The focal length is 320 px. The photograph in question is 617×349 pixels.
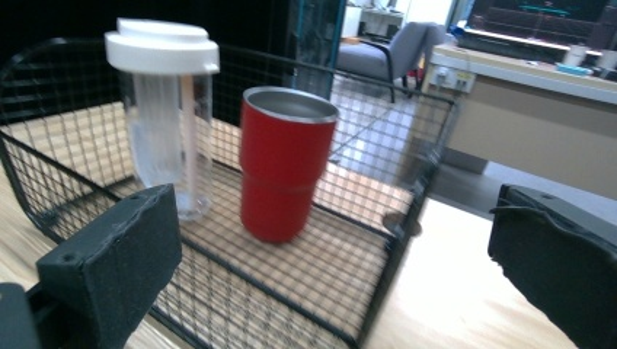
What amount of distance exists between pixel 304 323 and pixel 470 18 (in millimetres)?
1871

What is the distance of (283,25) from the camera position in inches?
54.05

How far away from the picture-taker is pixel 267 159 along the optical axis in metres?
0.260

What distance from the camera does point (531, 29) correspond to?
1.540 metres

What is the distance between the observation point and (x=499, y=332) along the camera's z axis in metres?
0.267

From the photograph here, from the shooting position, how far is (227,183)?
406 mm

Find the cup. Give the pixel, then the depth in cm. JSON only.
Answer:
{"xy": [285, 170], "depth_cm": 26.3}

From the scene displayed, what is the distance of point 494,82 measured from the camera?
1318mm

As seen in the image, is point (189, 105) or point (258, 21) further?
point (258, 21)

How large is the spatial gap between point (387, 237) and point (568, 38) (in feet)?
5.804

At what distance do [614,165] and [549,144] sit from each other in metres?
0.232

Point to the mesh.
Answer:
(240, 284)

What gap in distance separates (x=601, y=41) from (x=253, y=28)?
5.173ft

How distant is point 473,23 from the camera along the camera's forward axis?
5.372 ft

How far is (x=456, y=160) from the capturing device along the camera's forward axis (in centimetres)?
206.6

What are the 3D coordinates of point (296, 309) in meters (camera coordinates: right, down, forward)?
(-0.005, 0.063, 0.148)

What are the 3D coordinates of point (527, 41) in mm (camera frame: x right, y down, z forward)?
(1087, -657, 1552)

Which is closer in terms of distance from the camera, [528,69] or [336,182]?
[336,182]

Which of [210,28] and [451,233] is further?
[210,28]
